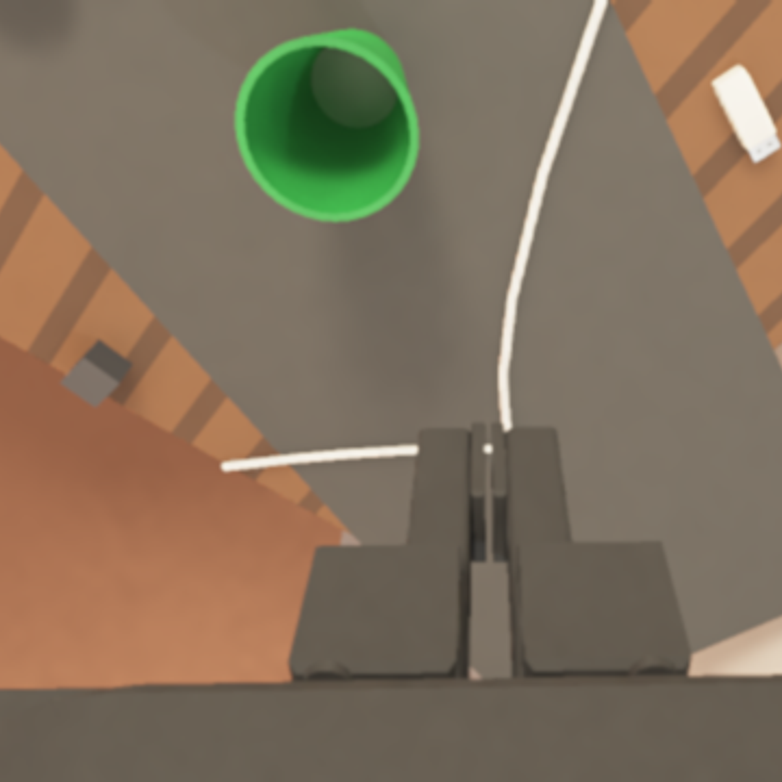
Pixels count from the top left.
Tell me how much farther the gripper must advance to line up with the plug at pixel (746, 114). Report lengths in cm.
30.2 cm
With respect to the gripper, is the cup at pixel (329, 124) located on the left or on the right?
Left
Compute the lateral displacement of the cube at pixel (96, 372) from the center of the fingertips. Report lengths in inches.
Left 8.4 in
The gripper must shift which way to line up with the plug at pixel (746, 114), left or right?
Right
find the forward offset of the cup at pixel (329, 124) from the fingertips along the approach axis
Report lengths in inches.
11.5 in
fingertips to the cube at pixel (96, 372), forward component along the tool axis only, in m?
0.273 m
